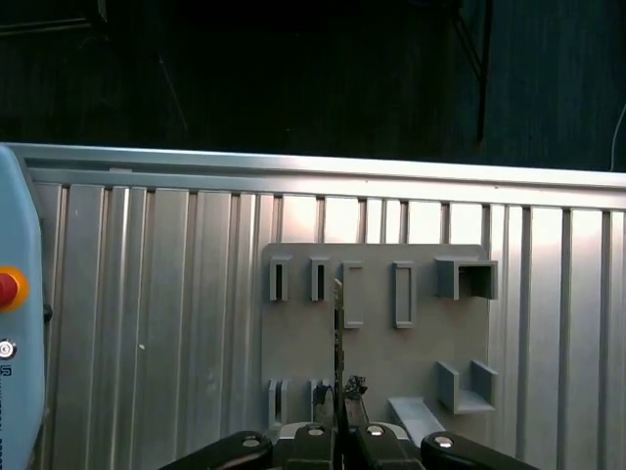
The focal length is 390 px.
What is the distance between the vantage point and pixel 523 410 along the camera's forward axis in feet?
1.18

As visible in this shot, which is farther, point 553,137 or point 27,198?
point 553,137

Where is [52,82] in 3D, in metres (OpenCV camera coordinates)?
(-0.789, -0.479, 1.166)

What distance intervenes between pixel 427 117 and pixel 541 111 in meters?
0.37

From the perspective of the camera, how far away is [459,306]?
356 mm

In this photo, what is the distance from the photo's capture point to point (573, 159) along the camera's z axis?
1.21 m

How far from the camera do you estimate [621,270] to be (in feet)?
1.21

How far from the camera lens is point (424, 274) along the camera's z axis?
35.5 cm

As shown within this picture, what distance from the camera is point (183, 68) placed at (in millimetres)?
1176

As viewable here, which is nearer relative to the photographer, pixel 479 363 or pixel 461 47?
pixel 479 363

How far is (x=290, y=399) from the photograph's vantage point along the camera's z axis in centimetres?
34.9

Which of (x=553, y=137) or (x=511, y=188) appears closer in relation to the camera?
(x=511, y=188)

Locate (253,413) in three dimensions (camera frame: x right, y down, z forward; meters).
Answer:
(-0.053, 0.158, 0.352)

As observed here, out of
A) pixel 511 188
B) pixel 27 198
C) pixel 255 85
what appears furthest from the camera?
pixel 255 85

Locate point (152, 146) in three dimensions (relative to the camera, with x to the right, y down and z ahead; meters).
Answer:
(-0.482, -0.283, 1.165)

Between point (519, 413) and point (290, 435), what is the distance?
337mm

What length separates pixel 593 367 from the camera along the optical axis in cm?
36.3

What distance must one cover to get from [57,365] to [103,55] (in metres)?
1.14

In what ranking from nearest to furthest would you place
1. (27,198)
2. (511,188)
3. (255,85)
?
(27,198) < (511,188) < (255,85)

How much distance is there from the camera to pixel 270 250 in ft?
1.16

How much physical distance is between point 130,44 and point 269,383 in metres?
1.22

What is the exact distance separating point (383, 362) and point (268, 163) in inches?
8.29

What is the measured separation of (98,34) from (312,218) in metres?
1.17
